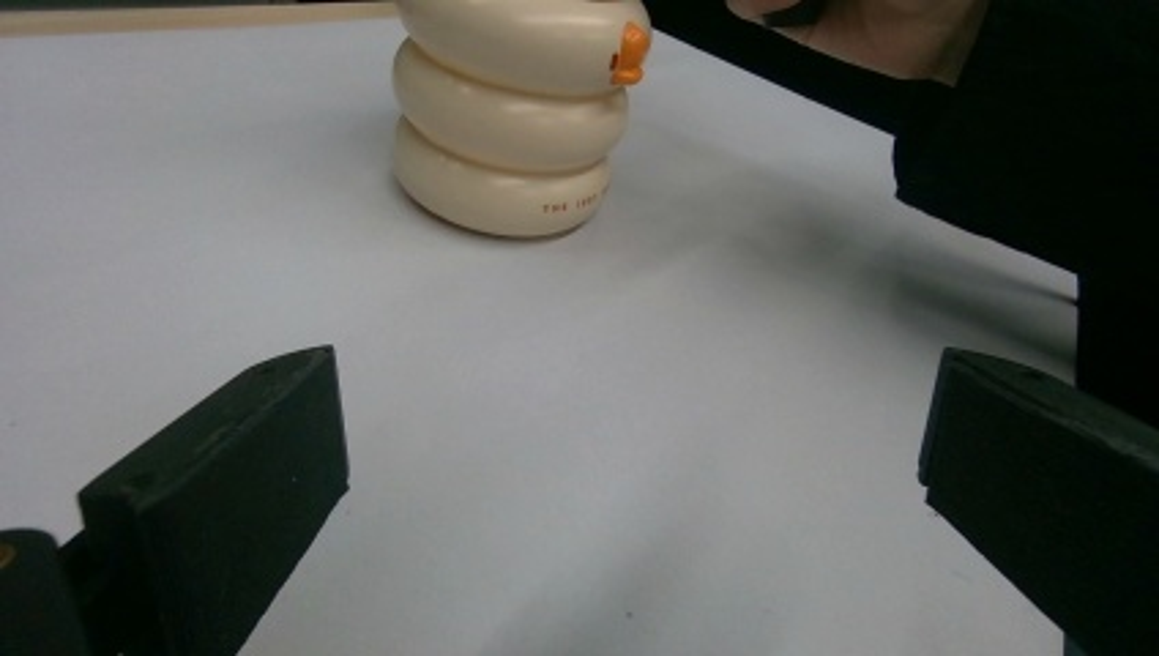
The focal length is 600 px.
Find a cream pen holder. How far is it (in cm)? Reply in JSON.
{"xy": [517, 69], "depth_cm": 21.2}
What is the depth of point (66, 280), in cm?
19.2
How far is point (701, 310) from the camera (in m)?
0.264
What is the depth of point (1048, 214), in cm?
25.4
